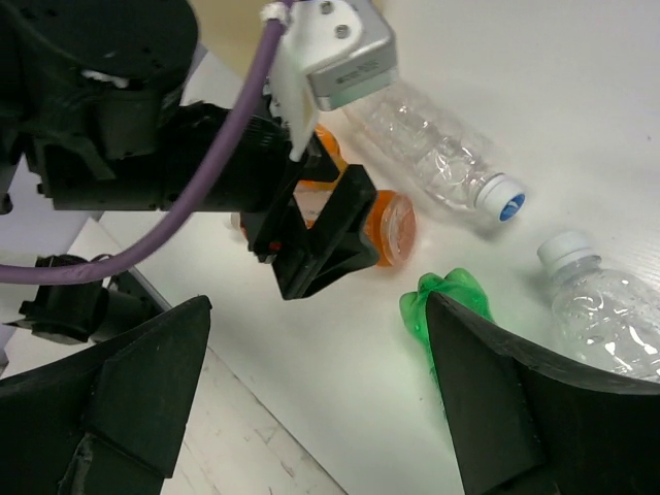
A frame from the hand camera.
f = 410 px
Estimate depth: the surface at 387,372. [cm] 33.5 cm.
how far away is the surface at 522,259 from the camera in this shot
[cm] 31.2 cm.
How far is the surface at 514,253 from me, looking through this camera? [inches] 12.5 in.
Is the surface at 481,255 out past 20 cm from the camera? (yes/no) Yes.
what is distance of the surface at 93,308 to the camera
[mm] 444 mm.
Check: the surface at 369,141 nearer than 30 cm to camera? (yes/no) No.
